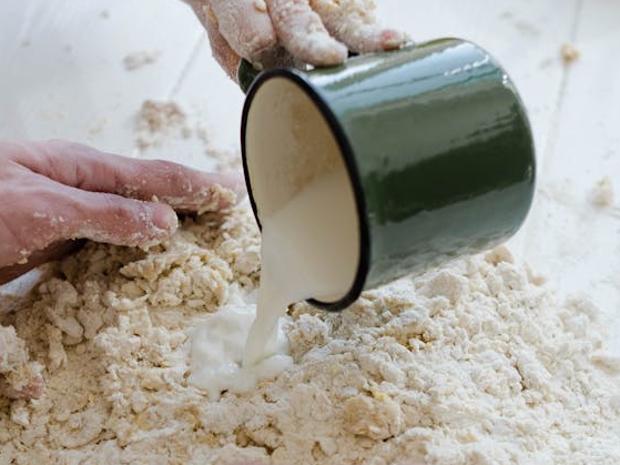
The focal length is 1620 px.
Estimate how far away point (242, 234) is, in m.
0.733
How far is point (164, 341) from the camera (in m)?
0.685
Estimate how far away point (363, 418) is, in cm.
64.8
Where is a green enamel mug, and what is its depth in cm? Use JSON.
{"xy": [395, 153], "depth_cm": 58.0}
